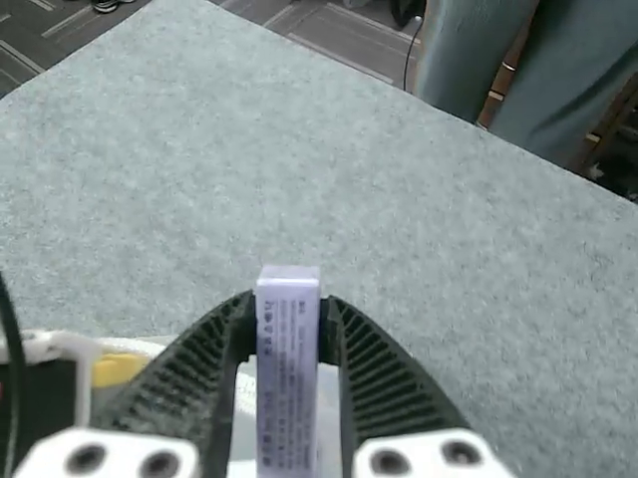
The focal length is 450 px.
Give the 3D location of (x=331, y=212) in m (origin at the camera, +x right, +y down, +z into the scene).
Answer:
(0.017, -0.020, 0.398)

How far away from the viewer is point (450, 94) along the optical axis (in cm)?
75.2

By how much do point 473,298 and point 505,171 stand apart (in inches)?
5.07

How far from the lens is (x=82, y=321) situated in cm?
36.8

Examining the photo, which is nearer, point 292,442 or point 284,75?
point 292,442

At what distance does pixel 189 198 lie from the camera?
0.42 m

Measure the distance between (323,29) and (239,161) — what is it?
1.29m

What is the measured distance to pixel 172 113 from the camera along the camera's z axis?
0.48 metres

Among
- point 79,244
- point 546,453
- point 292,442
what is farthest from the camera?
point 79,244

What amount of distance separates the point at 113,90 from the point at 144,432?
1.659ft

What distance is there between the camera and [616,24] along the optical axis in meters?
0.58

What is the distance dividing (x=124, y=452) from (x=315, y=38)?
5.324 feet

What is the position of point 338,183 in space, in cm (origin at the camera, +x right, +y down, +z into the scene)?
(2.4, -4.7, 41.3)

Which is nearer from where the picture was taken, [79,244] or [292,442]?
[292,442]

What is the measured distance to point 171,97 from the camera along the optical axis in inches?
19.31

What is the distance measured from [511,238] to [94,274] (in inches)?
13.88

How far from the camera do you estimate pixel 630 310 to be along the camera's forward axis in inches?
13.15

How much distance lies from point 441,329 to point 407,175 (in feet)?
0.47

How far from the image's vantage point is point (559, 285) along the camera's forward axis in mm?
348

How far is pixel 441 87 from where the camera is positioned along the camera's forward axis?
29.51 inches

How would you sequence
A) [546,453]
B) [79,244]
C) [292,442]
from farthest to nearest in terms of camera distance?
[79,244]
[546,453]
[292,442]

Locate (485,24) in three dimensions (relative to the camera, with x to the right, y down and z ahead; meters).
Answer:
(0.245, -0.298, 0.639)
